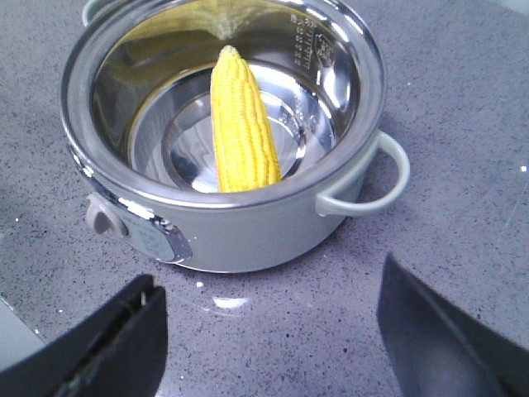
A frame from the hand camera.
The forward distance from the fingertips along the tool axis to the pot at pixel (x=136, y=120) is 281 mm.
The pot is positioned to the gripper's left.
The horizontal offset in the image from the tool tip to the bright yellow corn cob is 19 mm to the left.
In the gripper's forward direction, the gap from the tips to the bright yellow corn cob measures 214 mm.
